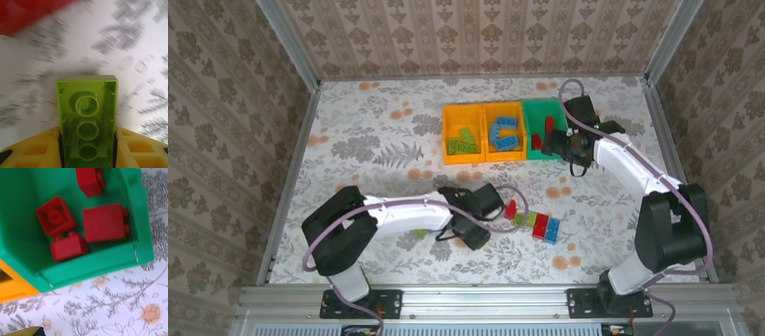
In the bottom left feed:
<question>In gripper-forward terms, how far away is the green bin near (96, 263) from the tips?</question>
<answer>Around 3.0 inches forward.</answer>
